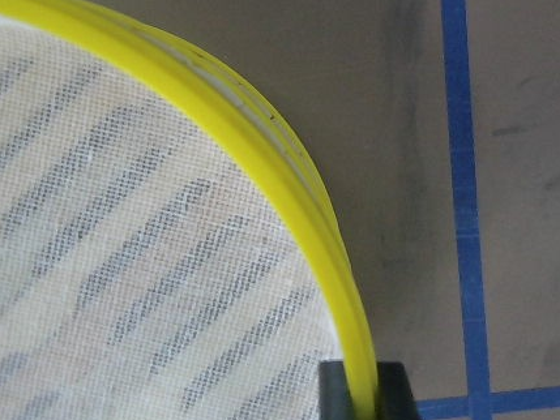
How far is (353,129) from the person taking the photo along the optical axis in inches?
9.63

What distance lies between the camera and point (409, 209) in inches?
9.85

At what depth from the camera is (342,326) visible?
0.136 metres

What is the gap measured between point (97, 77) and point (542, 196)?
0.183 m

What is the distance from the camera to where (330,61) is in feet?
0.786

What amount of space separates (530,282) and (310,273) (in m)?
0.137

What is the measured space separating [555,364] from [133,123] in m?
0.209

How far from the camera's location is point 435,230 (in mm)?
251

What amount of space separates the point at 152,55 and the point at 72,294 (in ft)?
0.259

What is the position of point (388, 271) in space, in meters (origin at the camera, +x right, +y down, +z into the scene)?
(0.046, 0.026, 0.256)

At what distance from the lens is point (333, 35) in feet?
0.779

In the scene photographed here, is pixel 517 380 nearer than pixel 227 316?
No

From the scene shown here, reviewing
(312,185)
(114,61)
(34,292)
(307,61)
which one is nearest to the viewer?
(114,61)

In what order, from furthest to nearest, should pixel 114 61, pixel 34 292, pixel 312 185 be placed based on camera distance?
1. pixel 34 292
2. pixel 312 185
3. pixel 114 61

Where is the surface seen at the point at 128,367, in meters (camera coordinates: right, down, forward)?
(-0.042, 0.044, 0.176)

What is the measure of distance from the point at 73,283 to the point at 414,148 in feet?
0.463

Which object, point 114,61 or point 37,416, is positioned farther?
point 37,416

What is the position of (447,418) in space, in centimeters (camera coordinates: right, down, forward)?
(7.4, 9.2, 26.8)

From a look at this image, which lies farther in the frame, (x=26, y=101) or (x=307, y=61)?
(x=307, y=61)

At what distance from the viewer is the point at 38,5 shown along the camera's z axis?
125 mm

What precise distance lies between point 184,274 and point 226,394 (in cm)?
3.6

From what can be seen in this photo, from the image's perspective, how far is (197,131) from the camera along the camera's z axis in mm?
156

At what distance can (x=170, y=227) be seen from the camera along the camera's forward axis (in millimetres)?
166
